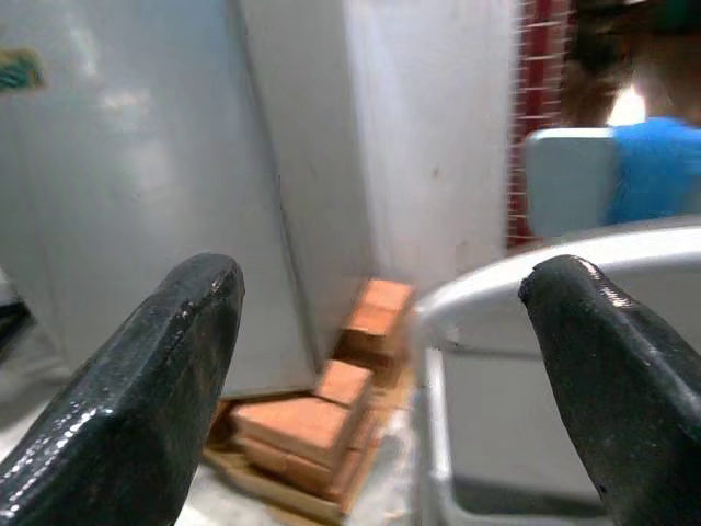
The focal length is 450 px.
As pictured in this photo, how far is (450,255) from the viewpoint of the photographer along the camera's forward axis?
1.01m

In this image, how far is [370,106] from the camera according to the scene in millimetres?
900

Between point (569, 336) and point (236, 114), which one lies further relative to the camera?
point (236, 114)

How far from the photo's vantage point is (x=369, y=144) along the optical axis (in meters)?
0.94

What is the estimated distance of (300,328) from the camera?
0.74 m

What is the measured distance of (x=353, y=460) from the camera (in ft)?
2.74

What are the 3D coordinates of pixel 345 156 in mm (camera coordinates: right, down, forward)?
(-7, -193, 840)

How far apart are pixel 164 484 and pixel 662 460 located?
7.1cm

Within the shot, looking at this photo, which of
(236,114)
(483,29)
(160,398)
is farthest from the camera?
(483,29)

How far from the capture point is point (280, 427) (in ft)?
2.55

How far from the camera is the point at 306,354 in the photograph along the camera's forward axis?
0.77 m

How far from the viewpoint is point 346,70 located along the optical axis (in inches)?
31.84

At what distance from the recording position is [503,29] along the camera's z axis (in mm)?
752

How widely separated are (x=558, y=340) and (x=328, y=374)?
2.594 feet

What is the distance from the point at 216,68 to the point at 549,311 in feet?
1.73

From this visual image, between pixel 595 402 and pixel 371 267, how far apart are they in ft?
3.26

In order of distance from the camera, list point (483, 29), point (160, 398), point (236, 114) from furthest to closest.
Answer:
1. point (483, 29)
2. point (236, 114)
3. point (160, 398)

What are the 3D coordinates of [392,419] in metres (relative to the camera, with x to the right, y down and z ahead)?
(0.094, 0.350, 0.966)

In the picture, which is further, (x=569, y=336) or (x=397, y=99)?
(x=397, y=99)

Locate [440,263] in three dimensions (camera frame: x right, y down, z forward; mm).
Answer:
(211, 12, 1028)

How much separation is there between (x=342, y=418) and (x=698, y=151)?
2.092 feet

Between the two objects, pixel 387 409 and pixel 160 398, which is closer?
pixel 160 398

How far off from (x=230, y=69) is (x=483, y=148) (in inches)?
20.88
